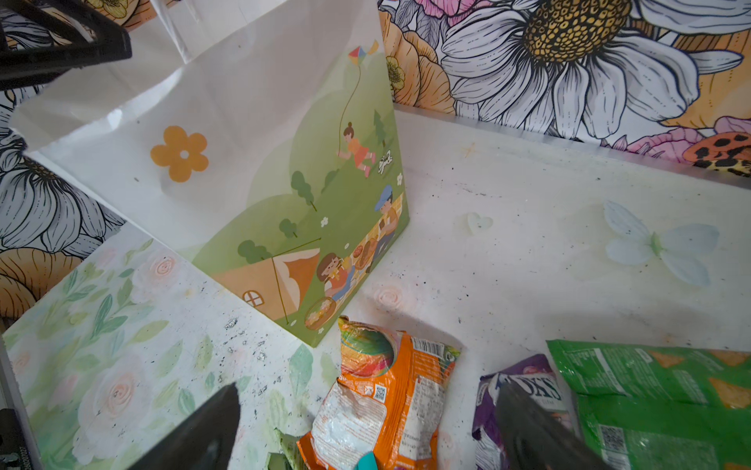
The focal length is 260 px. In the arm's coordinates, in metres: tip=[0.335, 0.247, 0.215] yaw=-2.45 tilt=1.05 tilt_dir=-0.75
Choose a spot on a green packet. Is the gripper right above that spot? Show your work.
Green packet: at (669, 374)
Going straight down, the gripper lands at: (405, 415)
Offset right in the picture ≈ 0.192 m
Offset up in the picture ≈ 0.020 m
Picture right, in the arm's axes = (cos(yaw), sin(yaw)) = (cos(-2.45), sin(-2.45)) = (-0.770, -0.638)
Picture up, in the arm's axes = (-sin(yaw), cos(yaw)) = (0.638, -0.770)
Move = offset right · picture right + offset up · picture up = 0.192 · (-0.770, -0.638) + 0.020 · (0.638, -0.770) = (-0.135, -0.138) m
Goal = tip + move = (0.335, 0.247) + (-0.135, -0.138) = (0.200, 0.109) m
Length of the move = √((-0.135)² + (-0.138)²) = 0.193 m
Lined up (within 0.02 m)? 0.193 ≥ 0.02, so no
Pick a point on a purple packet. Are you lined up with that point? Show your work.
Purple packet: at (530, 373)
Going straight down, the gripper lands at: (405, 415)
Offset right in the picture ≈ 0.115 m
Offset up in the picture ≈ 0.031 m
Picture right, in the arm's axes = (cos(yaw), sin(yaw)) = (cos(-2.45), sin(-2.45)) = (-0.770, -0.638)
Picture up, in the arm's axes = (-sin(yaw), cos(yaw)) = (0.638, -0.770)
Move = offset right · picture right + offset up · picture up = 0.115 · (-0.770, -0.638) + 0.031 · (0.638, -0.770) = (-0.069, -0.097) m
Goal = tip + move = (0.335, 0.247) + (-0.069, -0.097) = (0.266, 0.150) m
Length of the move = √((-0.069)² + (-0.097)²) = 0.119 m
Lined up (within 0.02 m)? 0.119 ≥ 0.02, so no
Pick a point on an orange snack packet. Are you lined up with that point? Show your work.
Orange snack packet: at (381, 408)
Going straight down, the gripper lands at: (405, 415)
Offset right in the picture ≈ -0.020 m
Offset up in the picture ≈ 0.005 m
Picture right, in the arm's axes = (cos(yaw), sin(yaw)) = (cos(-2.45), sin(-2.45)) = (-0.770, -0.638)
Picture up, in the arm's axes = (-sin(yaw), cos(yaw)) = (0.638, -0.770)
Move = offset right · picture right + offset up · picture up = -0.020 · (-0.770, -0.638) + 0.005 · (0.638, -0.770) = (0.019, 0.009) m
Goal = tip + move = (0.335, 0.247) + (0.019, 0.009) = (0.354, 0.256) m
Length of the move = √(0.019² + 0.009²) = 0.021 m
Lined up (within 0.02 m)? 0.021 ≥ 0.02, so no
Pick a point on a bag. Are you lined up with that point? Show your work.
Bag: at (248, 160)
Going straight down, the gripper lands at: (405, 415)
Offset right in the picture ≈ -0.068 m
Offset up in the picture ≈ 0.119 m
Picture right, in the arm's axes = (cos(yaw), sin(yaw)) = (cos(-2.45), sin(-2.45)) = (-0.770, -0.638)
Picture up, in the arm's axes = (-sin(yaw), cos(yaw)) = (0.638, -0.770)
Move = offset right · picture right + offset up · picture up = -0.068 · (-0.770, -0.638) + 0.119 · (0.638, -0.770) = (0.128, -0.048) m
Goal = tip + move = (0.335, 0.247) + (0.128, -0.048) = (0.463, 0.199) m
Length of the move = √(0.128² + (-0.048)²) = 0.137 m
Lined up (within 0.02 m)? 0.137 ≥ 0.02, so no
